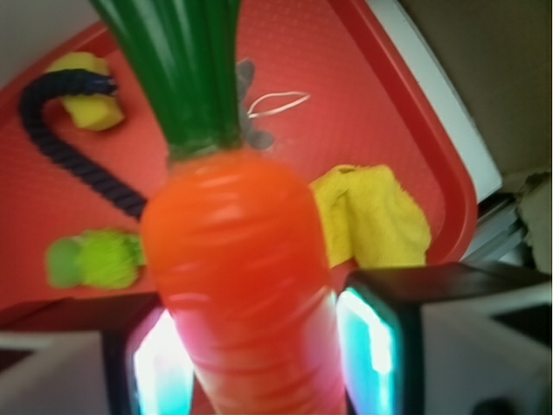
viewer distance to the point at (386,122) (cm)	23.2
lens-to-point at (38,26) distance (cm)	18.4
the point at (385,73) depth from viewpoint (cm)	22.5
